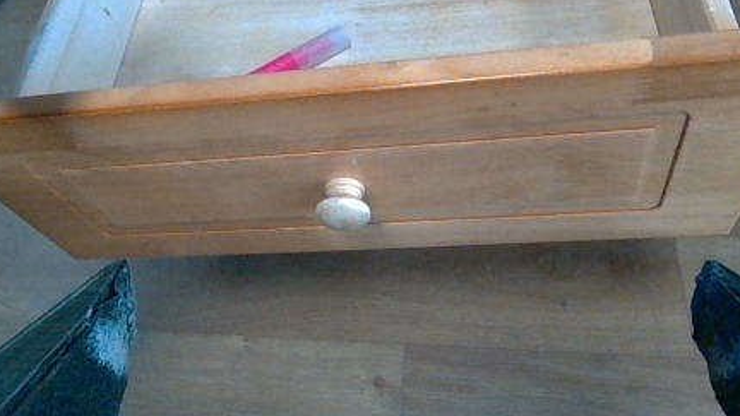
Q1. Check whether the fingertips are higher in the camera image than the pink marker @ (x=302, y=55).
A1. no

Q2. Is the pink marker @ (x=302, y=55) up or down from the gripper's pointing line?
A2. down

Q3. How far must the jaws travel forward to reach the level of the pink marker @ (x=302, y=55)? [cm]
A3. 28.5 centimetres

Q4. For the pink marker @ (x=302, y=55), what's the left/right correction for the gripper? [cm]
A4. left by 3.4 centimetres

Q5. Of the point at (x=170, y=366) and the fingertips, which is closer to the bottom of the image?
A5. the point at (x=170, y=366)

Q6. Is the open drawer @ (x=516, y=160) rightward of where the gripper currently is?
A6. yes

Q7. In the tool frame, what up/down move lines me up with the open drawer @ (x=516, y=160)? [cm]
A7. down by 8.8 centimetres

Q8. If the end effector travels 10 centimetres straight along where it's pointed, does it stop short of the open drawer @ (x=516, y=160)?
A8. yes

